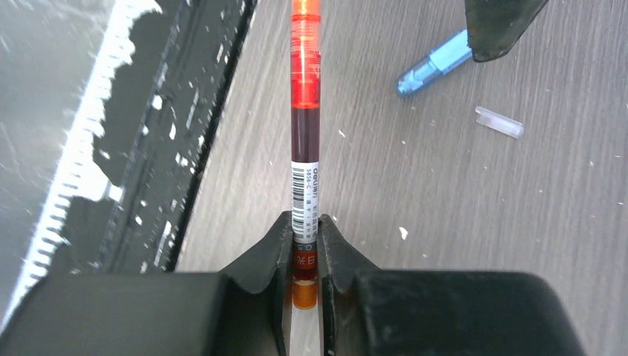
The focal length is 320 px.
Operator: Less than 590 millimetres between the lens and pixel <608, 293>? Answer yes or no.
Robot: yes
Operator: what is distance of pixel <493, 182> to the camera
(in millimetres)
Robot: about 289 millimetres
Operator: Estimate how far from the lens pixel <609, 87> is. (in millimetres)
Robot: about 296 millimetres
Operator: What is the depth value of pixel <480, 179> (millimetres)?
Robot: about 290 millimetres
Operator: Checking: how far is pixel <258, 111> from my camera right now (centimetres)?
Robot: about 30 centimetres
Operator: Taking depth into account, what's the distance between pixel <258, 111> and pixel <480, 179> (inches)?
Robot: about 8 inches
